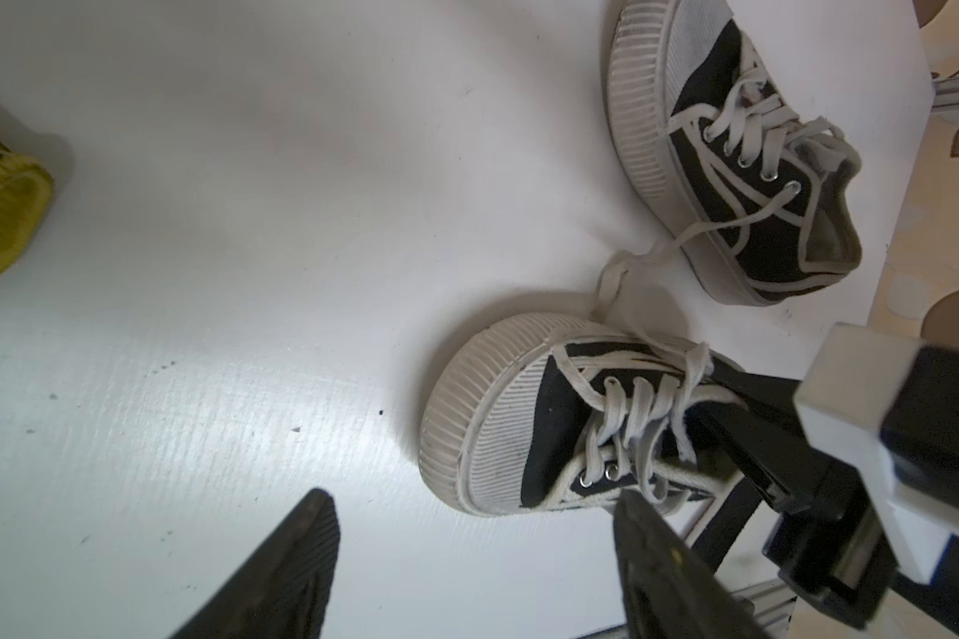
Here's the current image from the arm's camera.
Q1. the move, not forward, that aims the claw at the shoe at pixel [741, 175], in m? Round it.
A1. Right 0.16 meters; up 0.03 meters

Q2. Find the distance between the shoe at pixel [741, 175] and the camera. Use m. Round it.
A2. 0.24 meters

